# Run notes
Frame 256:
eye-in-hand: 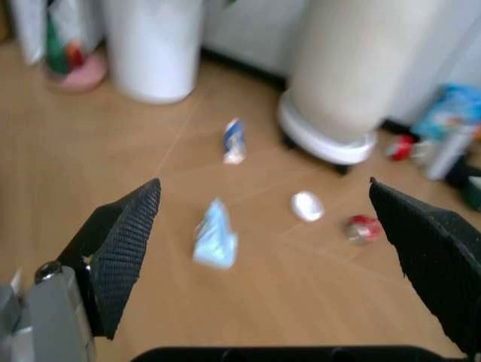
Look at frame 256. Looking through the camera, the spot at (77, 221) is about 57.0 cm away.
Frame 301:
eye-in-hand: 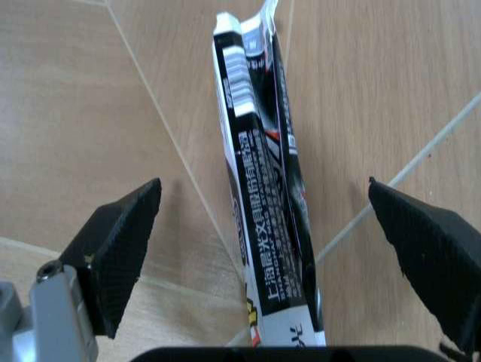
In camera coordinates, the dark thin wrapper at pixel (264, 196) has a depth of 11.7 cm.
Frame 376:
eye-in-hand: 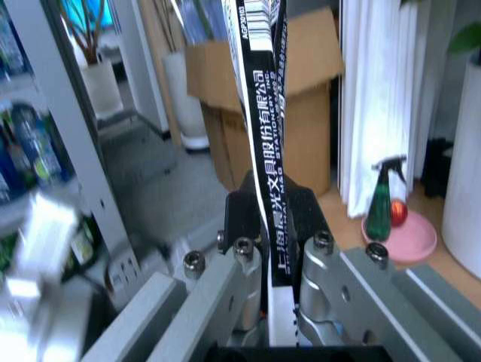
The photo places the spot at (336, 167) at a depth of 111.5 cm.
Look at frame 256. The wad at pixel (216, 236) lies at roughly 59.9 cm from the camera.
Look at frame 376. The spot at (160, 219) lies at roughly 115.9 cm from the camera.
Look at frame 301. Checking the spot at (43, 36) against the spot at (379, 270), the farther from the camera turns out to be the spot at (43, 36).
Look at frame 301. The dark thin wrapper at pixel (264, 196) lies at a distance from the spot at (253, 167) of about 1.2 cm.
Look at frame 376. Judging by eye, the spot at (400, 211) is 80.9 cm from the camera.
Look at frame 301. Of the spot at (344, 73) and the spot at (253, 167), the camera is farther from the spot at (344, 73).
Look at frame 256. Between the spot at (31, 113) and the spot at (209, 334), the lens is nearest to the spot at (209, 334).
